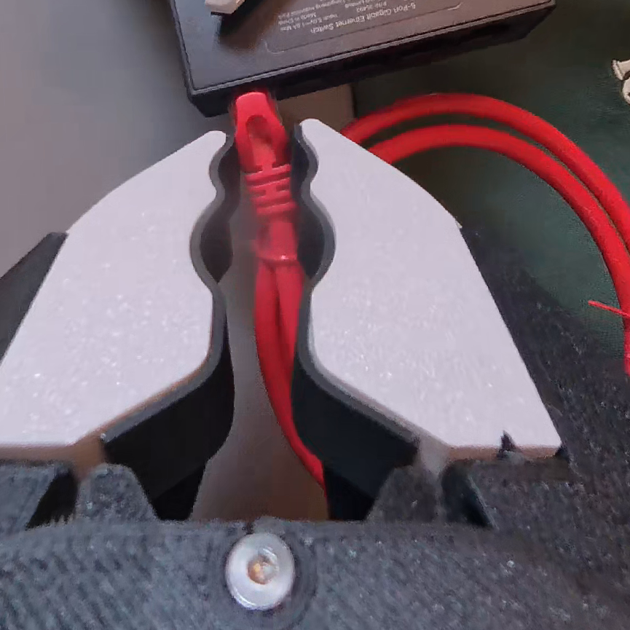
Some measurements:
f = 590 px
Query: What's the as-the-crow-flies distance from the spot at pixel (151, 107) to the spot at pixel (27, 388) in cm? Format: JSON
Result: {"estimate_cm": 13.7}
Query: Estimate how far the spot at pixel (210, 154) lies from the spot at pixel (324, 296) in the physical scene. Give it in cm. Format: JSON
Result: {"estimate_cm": 4.2}
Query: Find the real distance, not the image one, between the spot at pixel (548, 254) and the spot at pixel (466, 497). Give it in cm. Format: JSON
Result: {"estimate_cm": 21.9}
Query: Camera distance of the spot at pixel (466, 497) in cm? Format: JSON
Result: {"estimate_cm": 6.9}
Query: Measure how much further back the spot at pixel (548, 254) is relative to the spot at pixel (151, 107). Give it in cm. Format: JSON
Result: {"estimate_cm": 8.4}
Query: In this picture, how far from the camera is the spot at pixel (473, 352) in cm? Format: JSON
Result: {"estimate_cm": 8.0}
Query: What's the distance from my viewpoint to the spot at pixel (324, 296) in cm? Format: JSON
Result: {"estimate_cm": 8.4}
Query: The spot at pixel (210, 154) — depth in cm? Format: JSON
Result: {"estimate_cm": 10.8}
